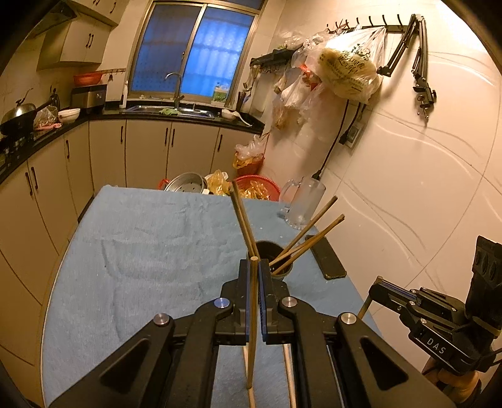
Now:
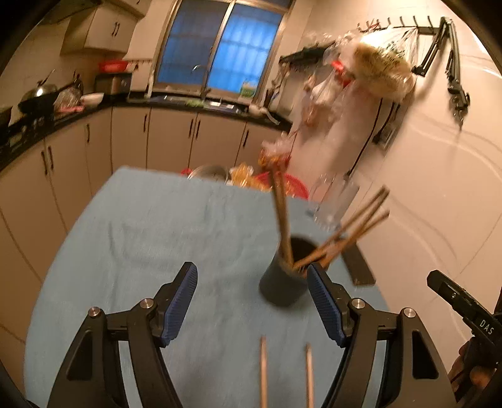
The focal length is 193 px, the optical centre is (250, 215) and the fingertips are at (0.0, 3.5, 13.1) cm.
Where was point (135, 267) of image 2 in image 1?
[129, 279]
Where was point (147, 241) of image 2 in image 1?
[137, 254]
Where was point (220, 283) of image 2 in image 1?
[203, 287]
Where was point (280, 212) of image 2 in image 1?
[242, 226]
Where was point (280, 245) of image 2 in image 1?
[248, 251]
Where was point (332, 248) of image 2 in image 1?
[296, 249]
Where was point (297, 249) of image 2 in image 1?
[265, 253]
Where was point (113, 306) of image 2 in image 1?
[115, 315]
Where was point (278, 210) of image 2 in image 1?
[242, 224]
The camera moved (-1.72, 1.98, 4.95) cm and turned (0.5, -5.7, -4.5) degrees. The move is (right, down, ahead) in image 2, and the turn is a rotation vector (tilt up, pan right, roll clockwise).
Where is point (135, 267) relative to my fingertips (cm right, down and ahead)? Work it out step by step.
In image 1: (129, 279)
Lens distortion: too large to triangulate
Depth ≈ 26.6 cm
Right of the camera ≈ -18.7 cm
Down from the camera ≈ 8.3 cm
From the fingertips = (right, down, depth) - fingertips = (-18.7, 8.3, 26.6) - (0.0, 3.5, 13.1) = (-18.7, 4.8, 13.5) cm
If I closed now, would that point be between the fingertips? no
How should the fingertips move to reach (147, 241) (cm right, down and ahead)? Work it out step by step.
In image 1: (137, 254)
Lens distortion: too large to triangulate
Depth ≈ 31.5 cm
Right of the camera ≈ -18.9 cm
Down from the camera ≈ 4.7 cm
From the fingertips = (right, down, depth) - fingertips = (-18.9, 4.7, 31.5) - (0.0, 3.5, 13.1) = (-18.9, 1.2, 18.4) cm
If I closed now, would that point be between the fingertips? no
